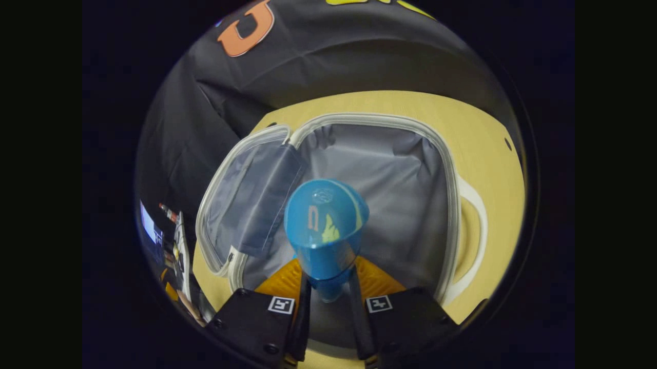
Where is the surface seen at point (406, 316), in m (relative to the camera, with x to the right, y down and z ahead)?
(0.038, 0.062, 0.053)

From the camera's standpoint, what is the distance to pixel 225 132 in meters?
0.511

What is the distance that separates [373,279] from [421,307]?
44mm

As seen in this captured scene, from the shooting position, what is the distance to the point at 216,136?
1.681ft

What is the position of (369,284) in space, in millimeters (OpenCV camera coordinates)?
(28, 61, 93)

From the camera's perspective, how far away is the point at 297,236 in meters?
0.074

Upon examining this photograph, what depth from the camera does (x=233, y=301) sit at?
2.54 inches

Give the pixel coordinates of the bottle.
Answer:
(324, 225)

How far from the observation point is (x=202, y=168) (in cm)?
62.8

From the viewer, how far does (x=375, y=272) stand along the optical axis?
10.6 cm

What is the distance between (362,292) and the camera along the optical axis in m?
0.085

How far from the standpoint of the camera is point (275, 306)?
66 mm
